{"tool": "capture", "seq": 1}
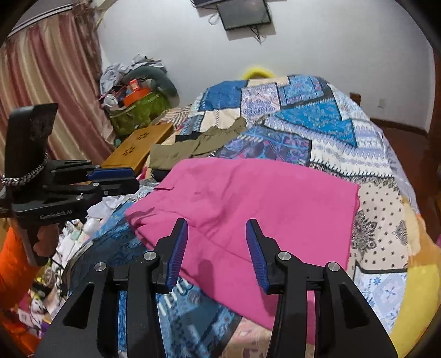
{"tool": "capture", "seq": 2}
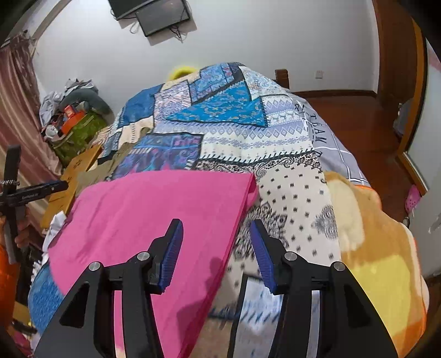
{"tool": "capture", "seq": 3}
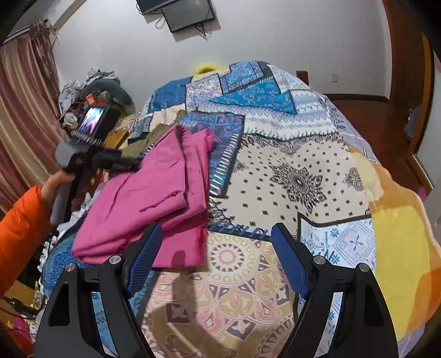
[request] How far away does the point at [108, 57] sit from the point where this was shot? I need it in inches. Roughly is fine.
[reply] around 44 in
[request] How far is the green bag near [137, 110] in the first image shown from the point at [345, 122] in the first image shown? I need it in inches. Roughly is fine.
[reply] around 63 in
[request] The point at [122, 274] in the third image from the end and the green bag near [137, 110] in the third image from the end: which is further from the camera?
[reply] the green bag near [137, 110] in the third image from the end
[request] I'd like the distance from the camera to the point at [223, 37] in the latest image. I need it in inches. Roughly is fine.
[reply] around 42 in
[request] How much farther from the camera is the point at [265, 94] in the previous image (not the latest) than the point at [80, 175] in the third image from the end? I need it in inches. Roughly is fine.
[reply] 10 in
